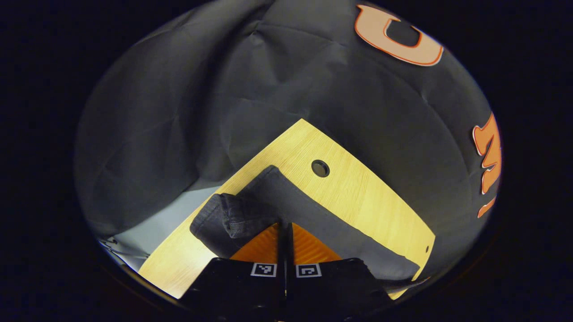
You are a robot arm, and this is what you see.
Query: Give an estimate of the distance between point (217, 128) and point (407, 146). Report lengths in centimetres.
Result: 82.1 centimetres
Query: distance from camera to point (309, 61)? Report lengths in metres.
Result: 0.390 metres
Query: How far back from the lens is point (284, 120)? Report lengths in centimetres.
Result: 61.8 centimetres
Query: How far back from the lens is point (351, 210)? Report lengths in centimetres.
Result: 37.4 centimetres
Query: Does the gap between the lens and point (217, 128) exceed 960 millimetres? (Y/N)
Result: N
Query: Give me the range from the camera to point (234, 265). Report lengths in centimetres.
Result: 6.1 centimetres
